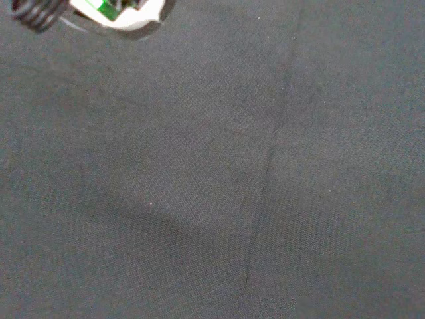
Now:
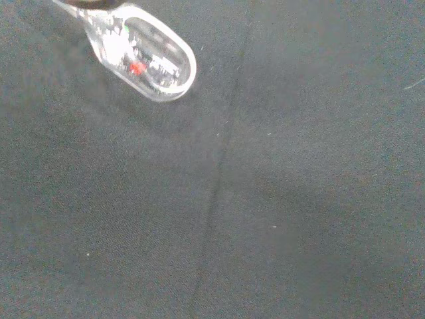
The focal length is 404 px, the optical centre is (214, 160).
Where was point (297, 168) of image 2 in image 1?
[355, 136]
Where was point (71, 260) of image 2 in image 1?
[134, 208]
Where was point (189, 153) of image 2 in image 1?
[247, 115]
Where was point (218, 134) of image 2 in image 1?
[275, 98]
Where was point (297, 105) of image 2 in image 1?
[357, 73]
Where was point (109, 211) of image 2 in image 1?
[170, 165]
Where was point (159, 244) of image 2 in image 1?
[216, 200]
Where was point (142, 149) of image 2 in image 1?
[201, 109]
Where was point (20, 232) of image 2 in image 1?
[88, 179]
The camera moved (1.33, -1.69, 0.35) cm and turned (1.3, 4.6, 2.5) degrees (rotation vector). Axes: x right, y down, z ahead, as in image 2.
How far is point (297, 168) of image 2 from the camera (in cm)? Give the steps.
In image 1: (355, 136)
Lens distortion: small
Without the rotation = (355, 136) rotated by (-1.3, -4.6, -2.5) degrees = (318, 140)
Shift in y = 140 - 168 = -28 px
Pixels from centre = 140 - 160 = -20 px
Depth = (focal length * move down - pixels from centre * move ahead) / shift = (404 * (-1.69) - (-20) * 0.35) / (-28) = (-682.76 - (-7)) / (-28) = -675.76 / (-28) = 24.1 cm
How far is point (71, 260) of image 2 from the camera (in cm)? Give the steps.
In image 1: (134, 208)
Lens distortion: small
Without the rotation = (134, 208) rotated by (-1.3, -4.6, -2.5) degrees = (102, 223)
Shift in y = 223 - 260 = -37 px
Pixels from centre = 223 - 160 = 63 px
Depth = (focal length * move down - pixels from centre * move ahead) / shift = (404 * (-1.69) - 63 * 0.35) / (-37) = (-682.76 - 22.05) / (-37) = -704.81 / (-37) = 19.0 cm
